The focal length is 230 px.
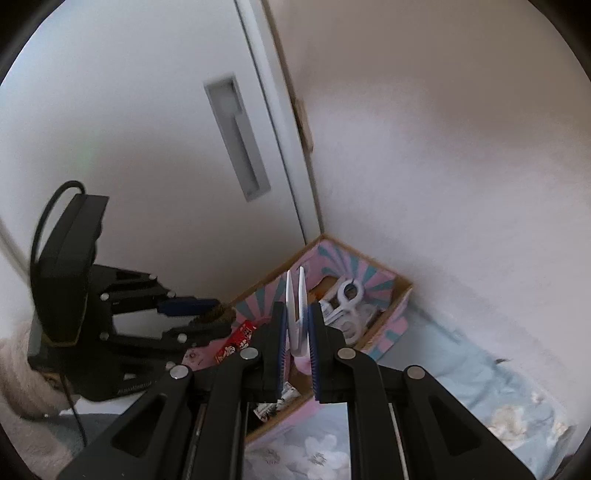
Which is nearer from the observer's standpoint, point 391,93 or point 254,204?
point 391,93

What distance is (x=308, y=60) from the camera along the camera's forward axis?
0.741 ft

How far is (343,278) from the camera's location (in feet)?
1.179

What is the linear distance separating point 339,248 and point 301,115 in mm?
214

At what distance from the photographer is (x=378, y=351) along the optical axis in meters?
0.291

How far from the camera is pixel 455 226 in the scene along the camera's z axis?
0.690 ft

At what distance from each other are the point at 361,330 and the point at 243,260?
22.4cm

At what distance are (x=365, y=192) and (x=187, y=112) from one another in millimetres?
271

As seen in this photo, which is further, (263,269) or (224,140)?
(263,269)

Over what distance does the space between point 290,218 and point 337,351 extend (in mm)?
342

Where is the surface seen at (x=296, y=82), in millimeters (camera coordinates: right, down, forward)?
(0, -246, 268)

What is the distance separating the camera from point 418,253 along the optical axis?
28.4 cm

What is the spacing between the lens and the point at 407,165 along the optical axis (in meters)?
0.224

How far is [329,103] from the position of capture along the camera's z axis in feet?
0.842

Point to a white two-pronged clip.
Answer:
(302,309)

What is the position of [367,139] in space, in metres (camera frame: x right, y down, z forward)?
(0.090, -0.138, 0.250)

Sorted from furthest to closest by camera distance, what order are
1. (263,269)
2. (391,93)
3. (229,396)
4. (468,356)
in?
1. (263,269)
2. (468,356)
3. (391,93)
4. (229,396)

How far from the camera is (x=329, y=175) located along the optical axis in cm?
35.4
